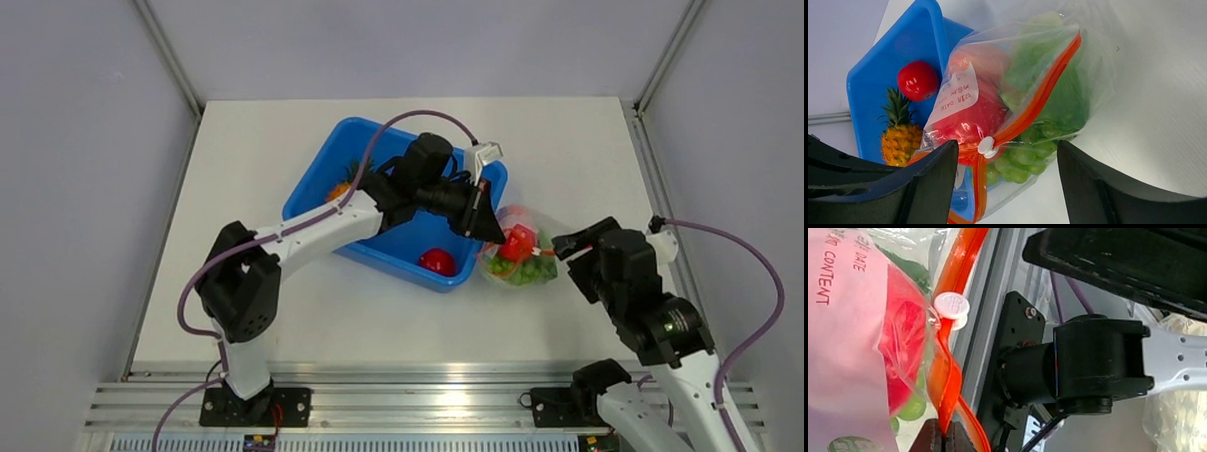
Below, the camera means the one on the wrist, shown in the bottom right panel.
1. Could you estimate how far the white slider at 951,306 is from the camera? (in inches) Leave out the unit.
6.3
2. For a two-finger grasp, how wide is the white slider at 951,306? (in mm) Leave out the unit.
12
